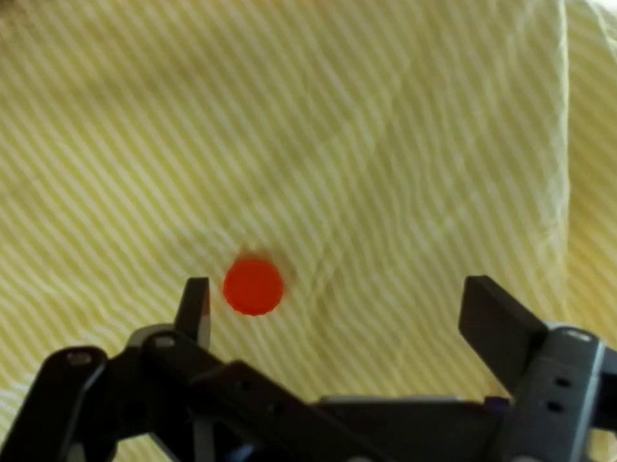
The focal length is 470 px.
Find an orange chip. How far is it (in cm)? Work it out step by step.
Pixel: (253, 287)
Endpoints: (231, 264), (275, 308)
Size in the image = sqrt((275 - 231)**2 + (308 - 264)**2) = 62 px
True size ~ 3.4 cm
Depth = focal length * true size / size in the image = 470 * 3.4 / 62 = 25.8 cm
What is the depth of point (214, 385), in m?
0.09
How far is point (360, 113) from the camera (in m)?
0.23
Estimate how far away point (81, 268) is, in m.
0.25
